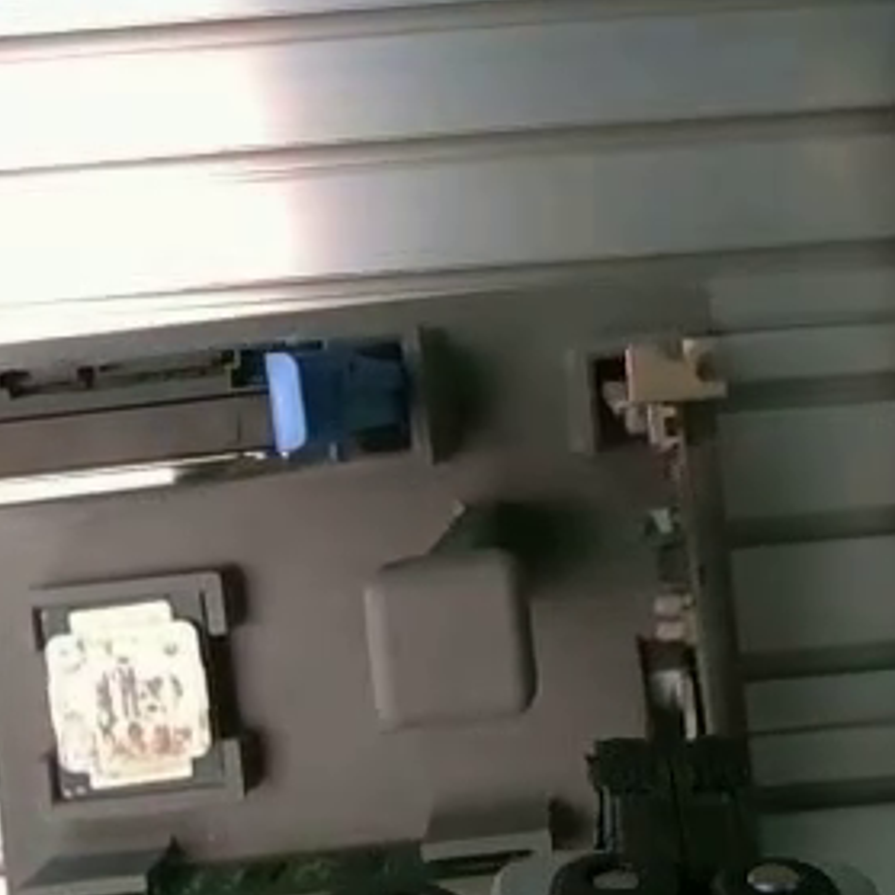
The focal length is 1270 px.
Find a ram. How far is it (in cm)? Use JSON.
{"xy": [206, 883], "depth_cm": 35.0}
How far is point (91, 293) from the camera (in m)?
0.372
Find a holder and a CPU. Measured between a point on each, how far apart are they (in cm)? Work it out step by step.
Holder: at (453, 639), depth ≈ 22.8 cm
CPU: at (133, 694), depth ≈ 34.9 cm
Difference across the image ≈ 11.0 cm
Depth difference = 34.9 − 22.8 = 12.1 cm
Total distance = √(difference across the image² + depth difference²) = √(11.0² + 12.1²) = 16.4 cm
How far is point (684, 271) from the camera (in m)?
0.376
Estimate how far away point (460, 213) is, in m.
0.375
